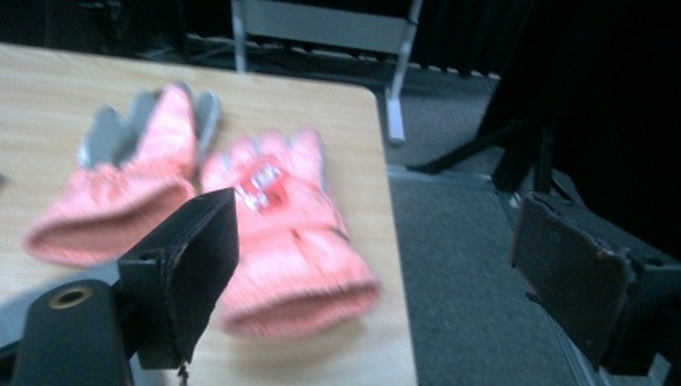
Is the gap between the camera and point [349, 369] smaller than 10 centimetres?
No

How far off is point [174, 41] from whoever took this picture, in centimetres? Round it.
Depth: 182 centimetres.

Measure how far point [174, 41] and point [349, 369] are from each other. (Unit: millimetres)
Roughly 2041 millimetres in a straight line.

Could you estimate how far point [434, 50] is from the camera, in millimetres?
That's 2014 millimetres.

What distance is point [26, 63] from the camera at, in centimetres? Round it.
I'd say 43 centimetres.

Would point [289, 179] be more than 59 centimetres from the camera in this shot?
No

